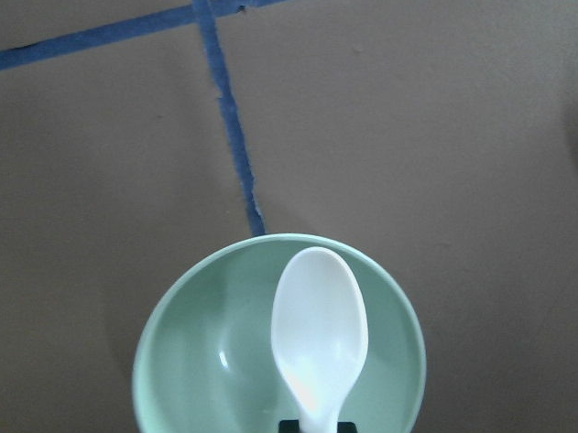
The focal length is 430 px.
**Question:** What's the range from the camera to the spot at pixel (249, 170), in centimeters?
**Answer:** 24.2

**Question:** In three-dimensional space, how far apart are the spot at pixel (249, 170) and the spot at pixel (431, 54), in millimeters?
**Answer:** 126

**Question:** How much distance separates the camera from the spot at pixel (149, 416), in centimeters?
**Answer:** 19.3

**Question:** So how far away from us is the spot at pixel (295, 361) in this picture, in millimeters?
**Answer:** 157

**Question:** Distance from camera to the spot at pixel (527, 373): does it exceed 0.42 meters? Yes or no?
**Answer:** no

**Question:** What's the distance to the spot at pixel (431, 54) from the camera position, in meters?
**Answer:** 0.248

